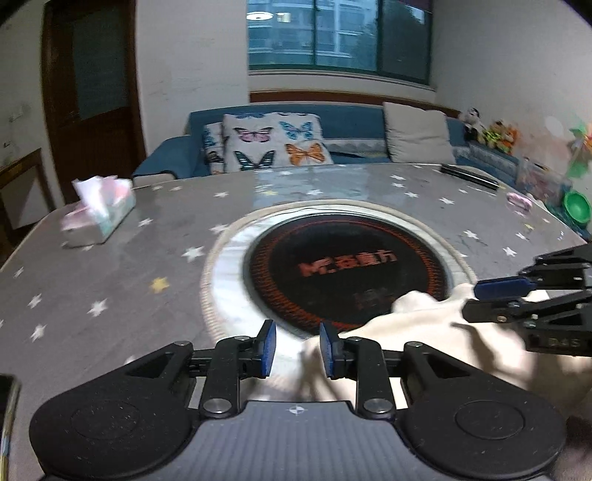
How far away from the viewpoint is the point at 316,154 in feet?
4.756

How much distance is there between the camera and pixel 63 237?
0.341 m

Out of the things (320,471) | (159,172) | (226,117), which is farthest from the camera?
(226,117)

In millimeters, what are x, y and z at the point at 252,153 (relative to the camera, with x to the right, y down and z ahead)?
(-249, -567, 1372)

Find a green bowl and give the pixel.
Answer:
[577,207]

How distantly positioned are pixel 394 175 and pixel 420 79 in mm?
2852

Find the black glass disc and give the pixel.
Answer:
(348, 266)

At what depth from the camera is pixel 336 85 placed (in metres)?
2.111

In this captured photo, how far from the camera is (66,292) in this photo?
9.54 inches

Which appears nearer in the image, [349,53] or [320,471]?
[320,471]

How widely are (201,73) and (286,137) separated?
81.7 cm

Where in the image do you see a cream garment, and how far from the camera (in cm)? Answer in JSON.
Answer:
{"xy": [417, 326], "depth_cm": 18.8}

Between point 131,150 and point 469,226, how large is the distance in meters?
2.163

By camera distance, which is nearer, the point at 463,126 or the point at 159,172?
the point at 159,172

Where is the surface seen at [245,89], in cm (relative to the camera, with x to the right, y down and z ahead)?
(-37.3, -118.5, 162.5)

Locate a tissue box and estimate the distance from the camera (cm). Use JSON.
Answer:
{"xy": [100, 214], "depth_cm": 31.1}

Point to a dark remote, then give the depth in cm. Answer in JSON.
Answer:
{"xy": [470, 176], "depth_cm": 56.4}

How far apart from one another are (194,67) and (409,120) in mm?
1577

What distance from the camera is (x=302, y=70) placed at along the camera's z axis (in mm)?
1991

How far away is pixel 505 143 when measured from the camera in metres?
1.656

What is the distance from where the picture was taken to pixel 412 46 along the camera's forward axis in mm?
2133

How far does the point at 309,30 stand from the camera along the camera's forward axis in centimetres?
194.0
